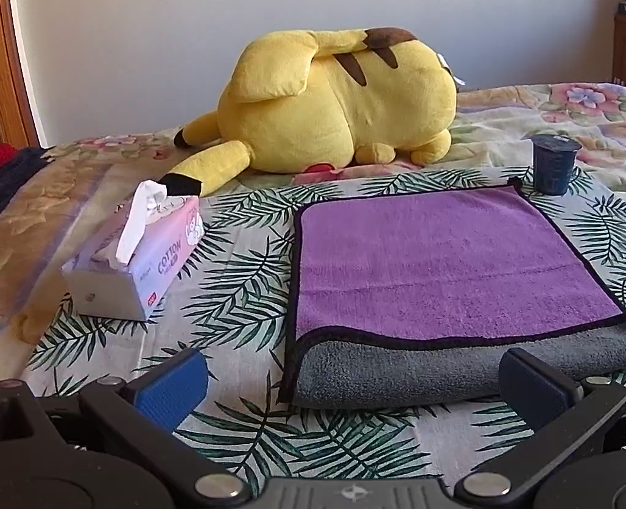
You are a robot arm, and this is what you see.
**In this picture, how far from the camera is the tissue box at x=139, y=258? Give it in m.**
0.381 m

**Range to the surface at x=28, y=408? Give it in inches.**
3.1 in

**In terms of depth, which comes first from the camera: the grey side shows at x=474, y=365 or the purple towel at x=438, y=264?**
The grey side shows

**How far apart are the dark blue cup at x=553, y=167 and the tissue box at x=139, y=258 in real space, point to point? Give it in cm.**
48.4 cm

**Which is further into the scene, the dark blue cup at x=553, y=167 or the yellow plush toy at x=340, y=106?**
The yellow plush toy

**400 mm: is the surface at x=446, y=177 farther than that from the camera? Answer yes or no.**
Yes

